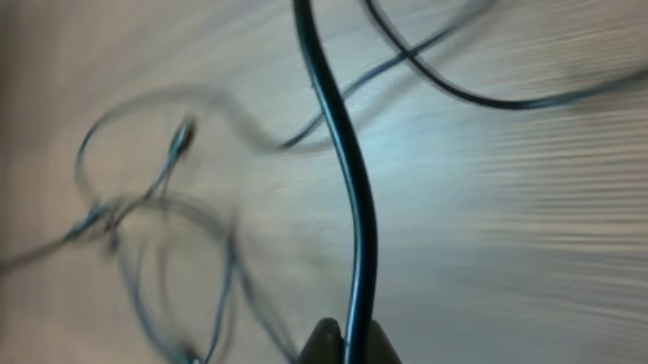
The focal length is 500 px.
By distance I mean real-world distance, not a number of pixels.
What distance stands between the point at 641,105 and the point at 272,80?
21.5 cm

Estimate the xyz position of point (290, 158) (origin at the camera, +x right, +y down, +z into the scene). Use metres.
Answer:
(-0.020, -0.015, 0.307)

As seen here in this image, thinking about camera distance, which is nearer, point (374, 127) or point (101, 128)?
point (374, 127)

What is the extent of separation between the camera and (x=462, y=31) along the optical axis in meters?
0.222

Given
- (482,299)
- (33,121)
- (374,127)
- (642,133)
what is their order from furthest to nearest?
(33,121) > (374,127) > (482,299) > (642,133)

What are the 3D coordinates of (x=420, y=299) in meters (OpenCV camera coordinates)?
(0.046, 0.056, 0.237)

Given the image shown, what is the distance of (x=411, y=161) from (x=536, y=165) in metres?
0.062

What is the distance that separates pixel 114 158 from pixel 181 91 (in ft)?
0.449

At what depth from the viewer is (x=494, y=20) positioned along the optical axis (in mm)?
210

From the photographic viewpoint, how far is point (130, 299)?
1.530ft

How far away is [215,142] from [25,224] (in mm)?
492

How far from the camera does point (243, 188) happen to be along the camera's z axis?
0.343 meters

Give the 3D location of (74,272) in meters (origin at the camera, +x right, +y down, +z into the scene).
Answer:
(-0.274, 0.099, 0.570)

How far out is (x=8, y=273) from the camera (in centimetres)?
77.6

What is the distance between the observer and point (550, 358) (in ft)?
0.631

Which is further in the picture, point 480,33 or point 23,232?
point 23,232

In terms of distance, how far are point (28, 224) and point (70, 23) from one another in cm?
28.3

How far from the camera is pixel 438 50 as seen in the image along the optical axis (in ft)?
0.759

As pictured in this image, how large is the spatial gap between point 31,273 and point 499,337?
671 millimetres

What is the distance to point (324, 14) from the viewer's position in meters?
0.288

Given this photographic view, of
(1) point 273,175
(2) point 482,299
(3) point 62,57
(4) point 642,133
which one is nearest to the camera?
(4) point 642,133

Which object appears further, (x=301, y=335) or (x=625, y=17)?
(x=301, y=335)

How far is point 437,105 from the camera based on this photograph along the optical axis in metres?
0.231
